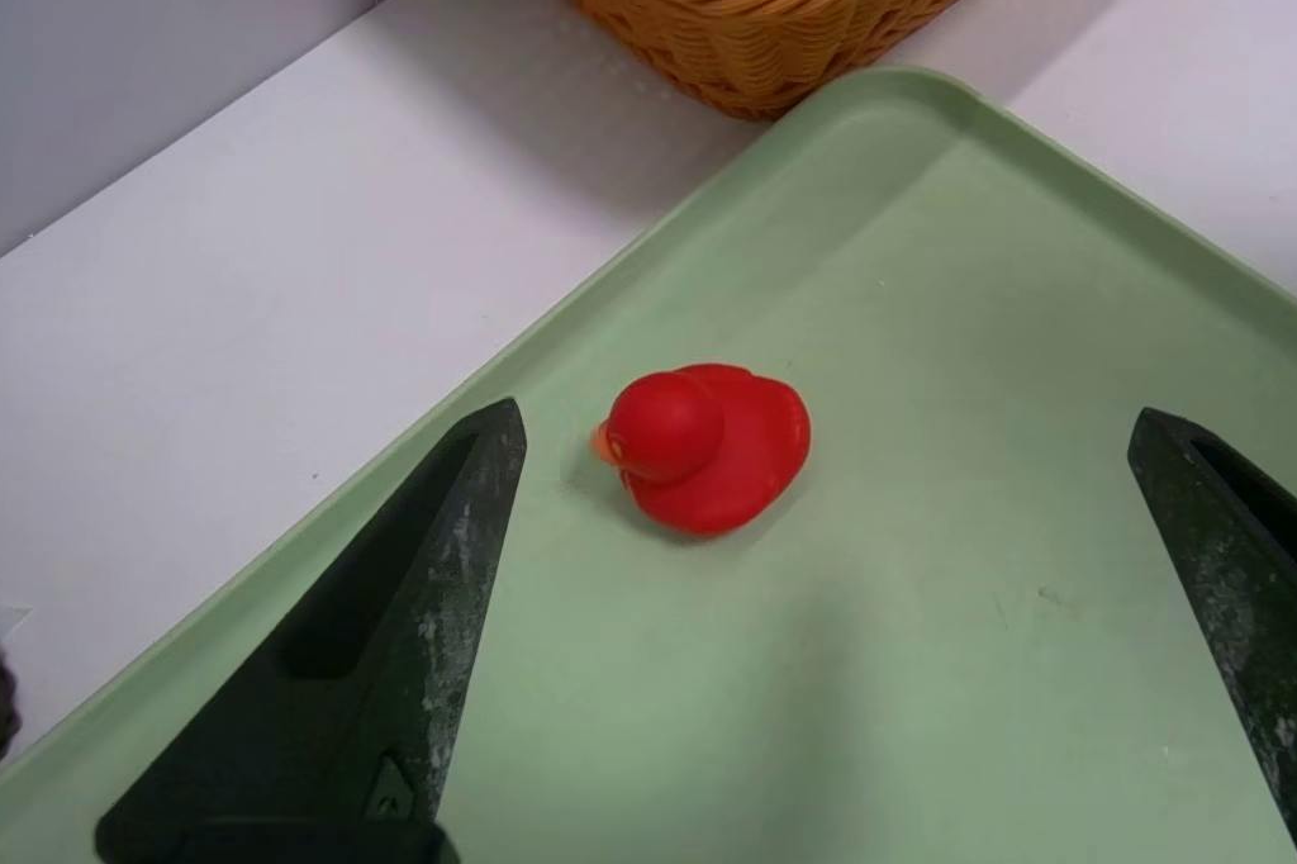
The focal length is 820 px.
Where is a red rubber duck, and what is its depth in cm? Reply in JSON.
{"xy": [703, 435], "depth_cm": 19.4}
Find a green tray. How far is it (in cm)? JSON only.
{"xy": [883, 692], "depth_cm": 20.3}
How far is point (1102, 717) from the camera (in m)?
0.197
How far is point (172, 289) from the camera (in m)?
0.265
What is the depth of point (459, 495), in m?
0.099
